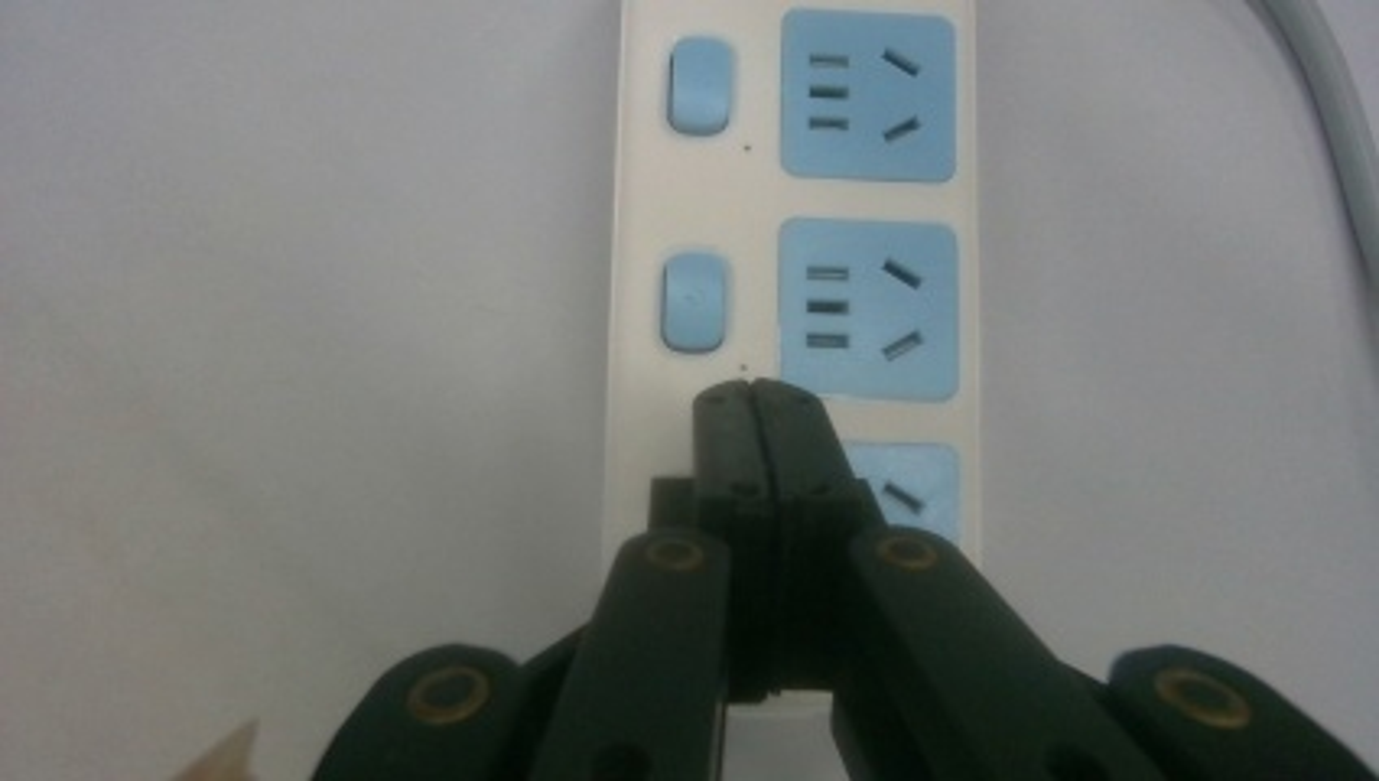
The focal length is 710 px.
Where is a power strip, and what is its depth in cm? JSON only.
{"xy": [798, 213], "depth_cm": 13.6}
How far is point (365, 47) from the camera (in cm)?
16.5
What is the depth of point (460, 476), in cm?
15.7
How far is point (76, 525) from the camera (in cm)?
15.3
